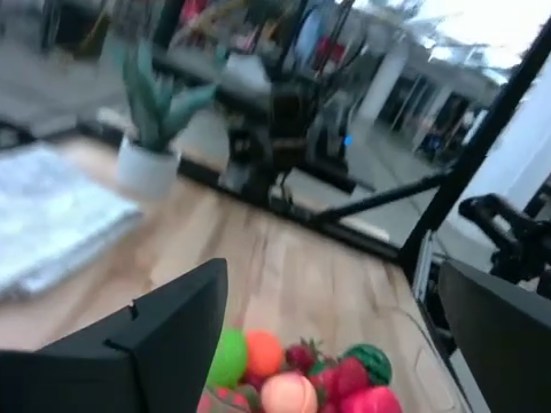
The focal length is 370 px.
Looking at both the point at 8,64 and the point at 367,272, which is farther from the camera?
the point at 8,64

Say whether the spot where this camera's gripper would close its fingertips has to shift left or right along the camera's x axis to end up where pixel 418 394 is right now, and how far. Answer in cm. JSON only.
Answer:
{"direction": "right", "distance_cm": 16.2}

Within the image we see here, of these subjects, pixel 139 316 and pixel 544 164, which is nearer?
pixel 139 316

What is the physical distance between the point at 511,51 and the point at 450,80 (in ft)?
1.979

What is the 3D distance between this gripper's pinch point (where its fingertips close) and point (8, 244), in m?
0.396

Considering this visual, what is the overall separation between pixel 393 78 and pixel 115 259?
385.0 cm

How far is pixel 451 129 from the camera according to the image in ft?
12.337

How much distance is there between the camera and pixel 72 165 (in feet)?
1.789

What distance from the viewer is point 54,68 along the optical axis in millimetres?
3240

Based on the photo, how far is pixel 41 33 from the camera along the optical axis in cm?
358.5

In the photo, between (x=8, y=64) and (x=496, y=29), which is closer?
(x=8, y=64)

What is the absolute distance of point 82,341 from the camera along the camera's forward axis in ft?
0.208

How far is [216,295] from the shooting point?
9.6 centimetres

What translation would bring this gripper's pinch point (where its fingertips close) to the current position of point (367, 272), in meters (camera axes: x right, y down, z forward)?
(0.150, 0.099, 0.554)

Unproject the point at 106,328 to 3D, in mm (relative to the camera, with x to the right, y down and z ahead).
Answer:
(-29, 21, 66)

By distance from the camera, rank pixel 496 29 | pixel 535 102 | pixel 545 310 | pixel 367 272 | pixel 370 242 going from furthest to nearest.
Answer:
pixel 496 29 → pixel 535 102 → pixel 370 242 → pixel 367 272 → pixel 545 310

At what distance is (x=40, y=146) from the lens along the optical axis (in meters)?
0.601

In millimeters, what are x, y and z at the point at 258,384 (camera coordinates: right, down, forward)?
(-16, 177, 367)

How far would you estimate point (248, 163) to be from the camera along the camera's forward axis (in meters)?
0.730

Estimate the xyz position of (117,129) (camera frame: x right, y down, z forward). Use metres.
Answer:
(-0.310, -0.153, 0.756)

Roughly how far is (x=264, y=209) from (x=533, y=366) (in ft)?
2.131

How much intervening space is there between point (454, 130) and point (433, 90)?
0.470 m

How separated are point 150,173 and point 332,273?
33.7cm

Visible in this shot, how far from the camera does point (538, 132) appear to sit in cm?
293.2

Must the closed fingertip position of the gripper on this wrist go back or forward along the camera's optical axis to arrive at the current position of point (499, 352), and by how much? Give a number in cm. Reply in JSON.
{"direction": "back", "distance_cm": 3.2}

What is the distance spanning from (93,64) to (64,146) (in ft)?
11.809

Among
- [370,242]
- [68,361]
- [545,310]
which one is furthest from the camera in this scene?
[370,242]
